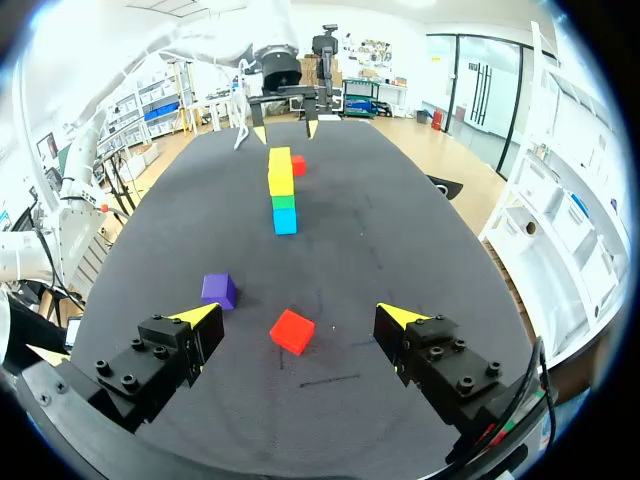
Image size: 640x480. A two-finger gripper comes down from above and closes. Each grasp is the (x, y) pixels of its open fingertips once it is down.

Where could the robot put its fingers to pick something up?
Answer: [[271, 323], [317, 349]]

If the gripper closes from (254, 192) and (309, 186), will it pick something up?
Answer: Yes

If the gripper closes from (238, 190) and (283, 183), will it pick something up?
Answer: No

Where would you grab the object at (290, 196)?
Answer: [[264, 182], [300, 179]]

